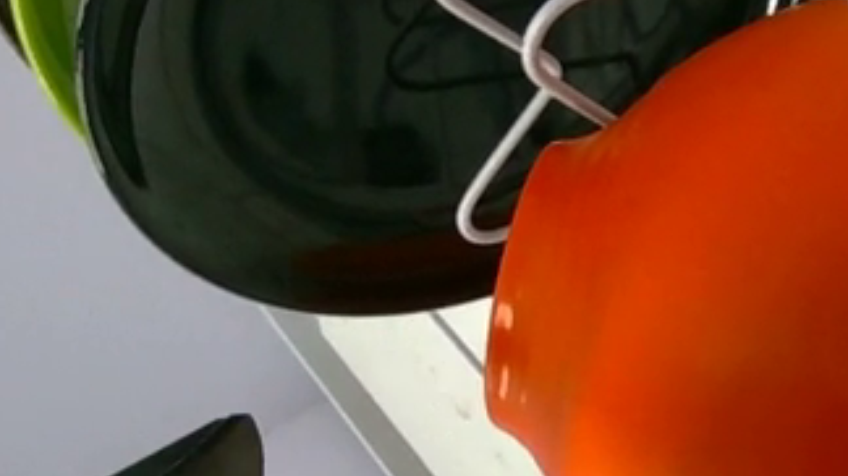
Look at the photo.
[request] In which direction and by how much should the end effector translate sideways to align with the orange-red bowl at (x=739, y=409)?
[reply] 2.1 cm right
